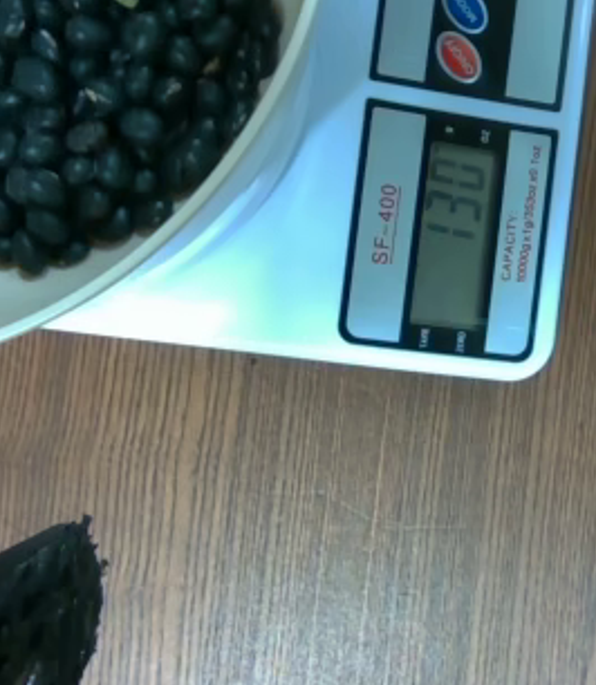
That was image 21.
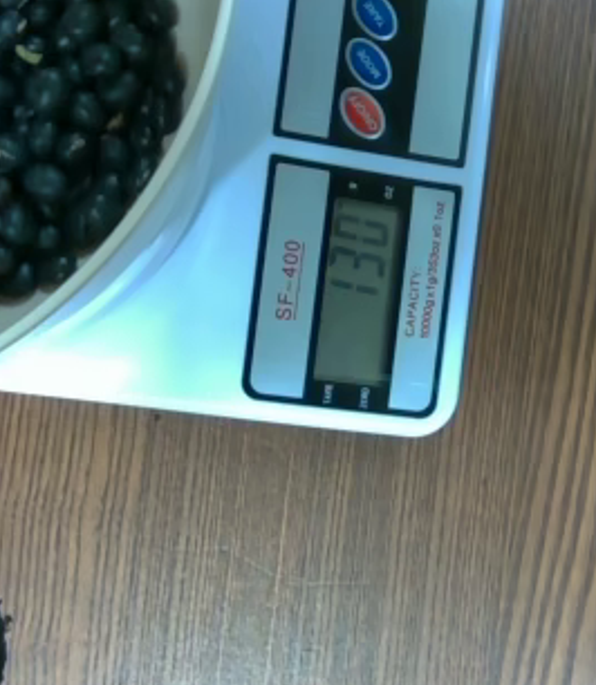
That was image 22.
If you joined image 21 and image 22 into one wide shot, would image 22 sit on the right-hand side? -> yes
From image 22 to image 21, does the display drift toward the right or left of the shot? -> right
